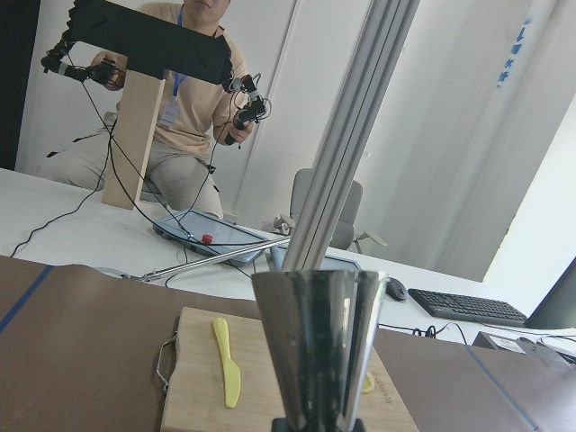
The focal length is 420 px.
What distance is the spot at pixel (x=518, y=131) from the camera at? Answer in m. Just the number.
2.337
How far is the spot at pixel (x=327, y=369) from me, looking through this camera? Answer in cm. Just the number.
12.1
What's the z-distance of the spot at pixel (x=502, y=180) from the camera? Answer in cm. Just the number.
237.5
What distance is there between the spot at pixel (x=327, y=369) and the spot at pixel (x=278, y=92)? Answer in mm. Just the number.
2502
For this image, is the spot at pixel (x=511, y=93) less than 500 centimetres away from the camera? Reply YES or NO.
YES
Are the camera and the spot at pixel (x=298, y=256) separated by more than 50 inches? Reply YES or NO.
NO
